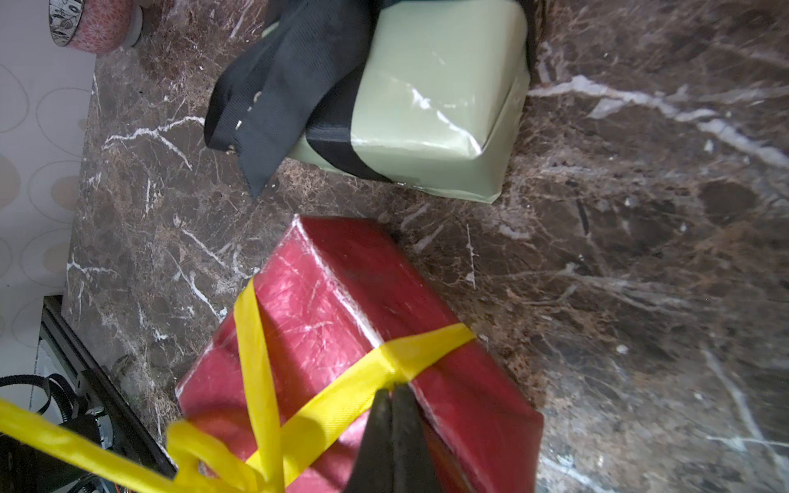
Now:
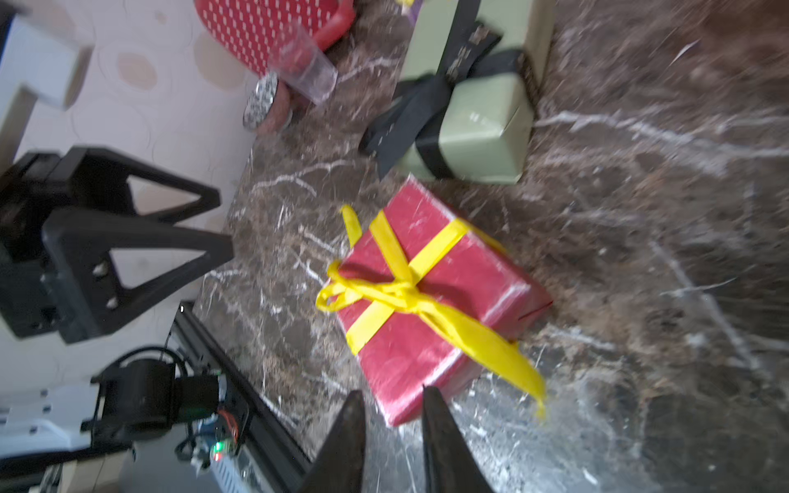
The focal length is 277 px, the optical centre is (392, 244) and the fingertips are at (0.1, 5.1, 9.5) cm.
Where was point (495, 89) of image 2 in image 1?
[468, 36]
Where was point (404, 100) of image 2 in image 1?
[278, 32]
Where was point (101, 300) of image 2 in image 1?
out of view
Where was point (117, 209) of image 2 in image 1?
out of view
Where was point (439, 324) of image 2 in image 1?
out of view
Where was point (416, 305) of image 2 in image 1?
out of view
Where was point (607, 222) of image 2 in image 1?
[637, 301]
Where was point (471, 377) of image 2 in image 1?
out of view
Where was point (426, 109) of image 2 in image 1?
[320, 62]
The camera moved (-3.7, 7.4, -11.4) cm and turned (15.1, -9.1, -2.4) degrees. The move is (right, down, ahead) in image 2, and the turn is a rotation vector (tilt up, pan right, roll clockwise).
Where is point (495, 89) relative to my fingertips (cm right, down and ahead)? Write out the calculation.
Match in image 1: (468, 36)
Lens distortion: small, but non-square pixels can throw off triangulation
Depth ≈ 21.4 cm
Right of the camera ≈ 8.0 cm
Down from the camera ≈ -11.2 cm
From the fingertips = (right, down, depth) − fingertips = (8.0, -11.2, 21.4) − (0.1, 5.1, 9.5) = (7.9, -16.3, 11.9) cm
Would the fingertips close on that exact spot? no
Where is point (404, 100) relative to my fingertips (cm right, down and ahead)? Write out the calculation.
Match in image 1: (278, 32)
Lens distortion: small
With the camera's turn undone = (278, 32) rotated by (-15.1, 9.1, 2.4) degrees = (345, 134)
Shift in x = 345 − 404 = -59 px
Pixels from centre = 345 − 392 = -47 px
Depth = (focal length × move right − pixels from centre × move ahead) ÷ shift = (277 × (-3.7) − (-47) × (-11.4)) ÷ (-59) = (-1024.9 − 535.8) ÷ (-59) = -1560.7 ÷ (-59) = 26.5 cm
Right of the camera ≈ 1.1 cm
Down from the camera ≈ -12.8 cm
From the fingertips = (right, down, depth) − fingertips = (1.1, -12.8, 26.5) − (0.1, 5.1, 9.5) = (1.0, -17.9, 17.0) cm
Would the fingertips close on that exact spot? no
